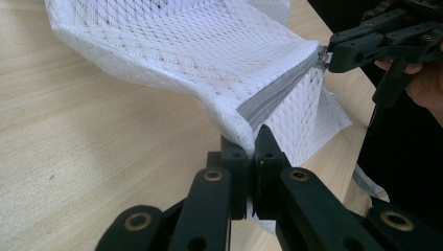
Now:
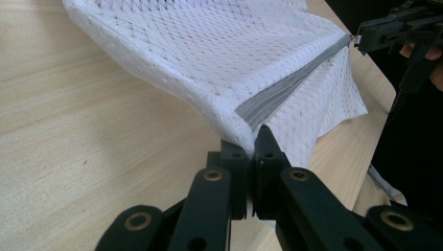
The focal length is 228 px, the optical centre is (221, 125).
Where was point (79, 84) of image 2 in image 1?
[58, 86]
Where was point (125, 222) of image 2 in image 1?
on the gripper
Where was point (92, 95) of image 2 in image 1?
[72, 98]
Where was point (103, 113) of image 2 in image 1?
[84, 117]
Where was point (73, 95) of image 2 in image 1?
[51, 98]
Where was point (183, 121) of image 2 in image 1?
[169, 126]
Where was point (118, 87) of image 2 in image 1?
[100, 90]
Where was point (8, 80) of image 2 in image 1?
out of view
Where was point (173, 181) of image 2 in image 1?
[158, 188]
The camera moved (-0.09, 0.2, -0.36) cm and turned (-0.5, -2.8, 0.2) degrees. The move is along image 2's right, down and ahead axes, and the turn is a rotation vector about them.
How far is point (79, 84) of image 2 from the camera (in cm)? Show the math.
Match in image 1: (58, 86)
Lens distortion: small
Corrected for the turn = (58, 86) rotated by (0.5, 2.8, -0.2) degrees = (74, 86)
Shift in x = 74 − 79 = -5 px, too small to triangulate
Estimated depth ≈ 13.6 cm
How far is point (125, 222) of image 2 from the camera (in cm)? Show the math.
Match in image 1: it moves with the camera, so can't triangulate
Estimated depth ≈ 5.5 cm
